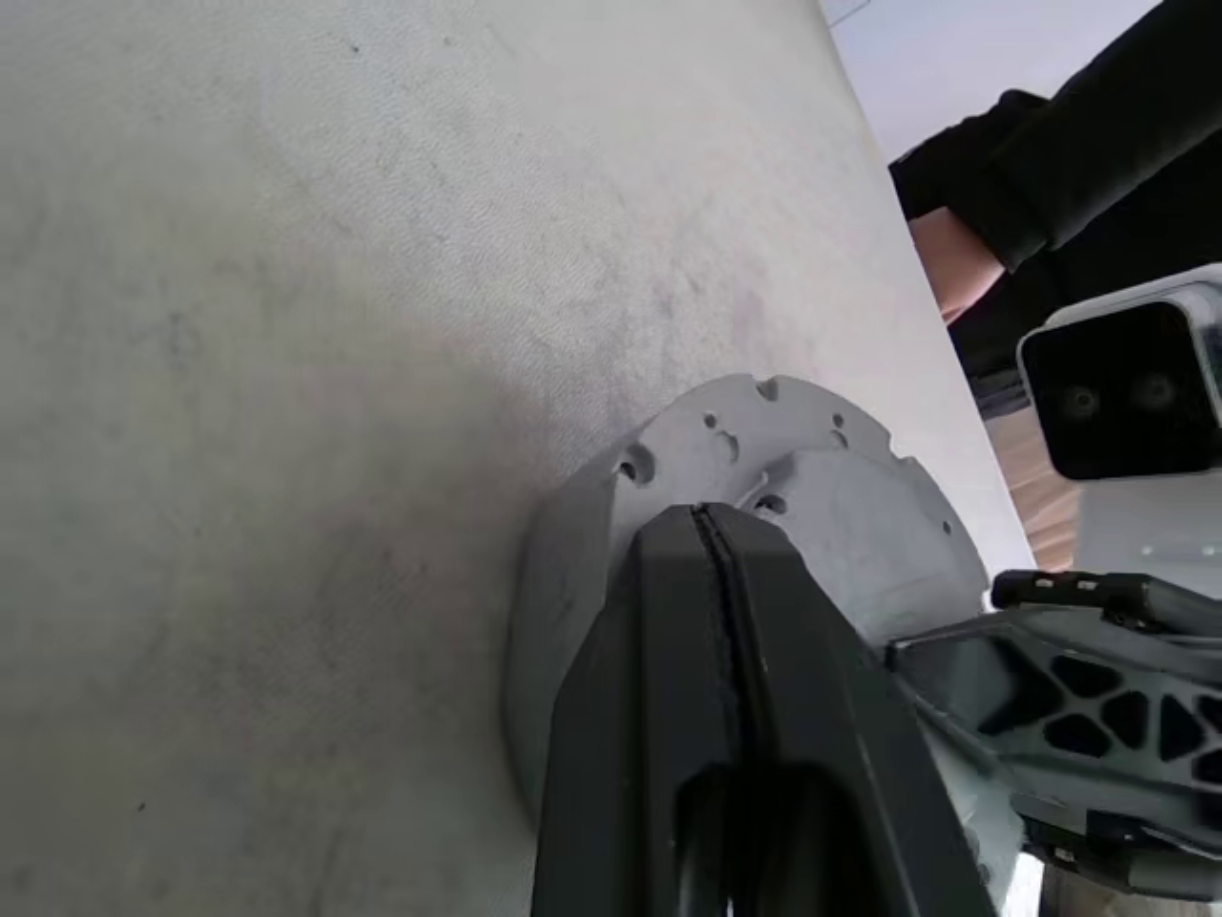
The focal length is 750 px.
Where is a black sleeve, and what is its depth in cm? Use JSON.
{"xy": [1142, 104], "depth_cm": 51.6}
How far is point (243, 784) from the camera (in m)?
0.079
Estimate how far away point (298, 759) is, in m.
0.085
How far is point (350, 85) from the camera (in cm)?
13.2
